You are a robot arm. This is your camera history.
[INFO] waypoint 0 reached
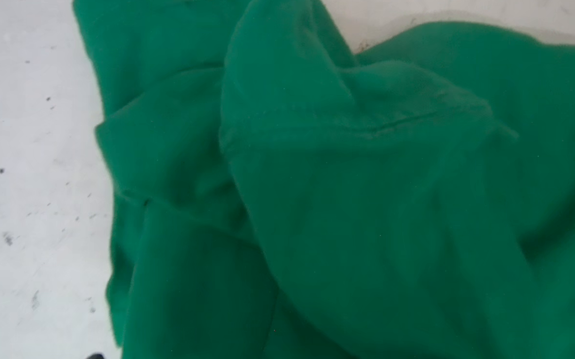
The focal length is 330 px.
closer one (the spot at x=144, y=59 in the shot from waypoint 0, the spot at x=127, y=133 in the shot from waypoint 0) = spot at x=127, y=133 in the shot from waypoint 0
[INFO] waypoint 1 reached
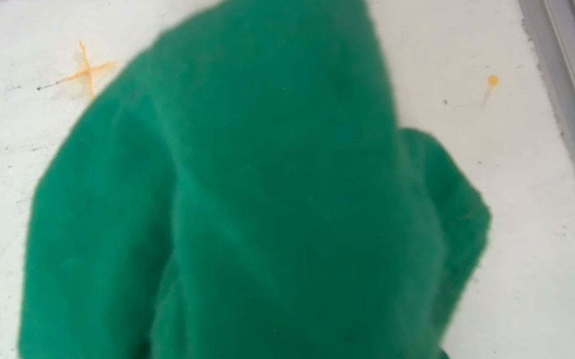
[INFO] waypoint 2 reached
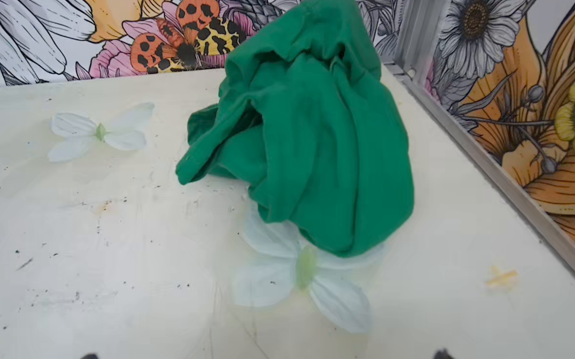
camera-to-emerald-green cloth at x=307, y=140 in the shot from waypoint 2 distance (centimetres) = 18
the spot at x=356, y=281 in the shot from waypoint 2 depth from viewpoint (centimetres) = 21
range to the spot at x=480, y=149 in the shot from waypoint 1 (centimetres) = 15
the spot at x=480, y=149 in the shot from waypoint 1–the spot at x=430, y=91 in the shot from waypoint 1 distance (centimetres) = 3
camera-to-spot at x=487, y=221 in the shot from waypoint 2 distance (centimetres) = 25
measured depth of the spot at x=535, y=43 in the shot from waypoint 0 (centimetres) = 15
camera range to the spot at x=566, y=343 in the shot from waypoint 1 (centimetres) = 15
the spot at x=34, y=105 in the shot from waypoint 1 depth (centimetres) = 16
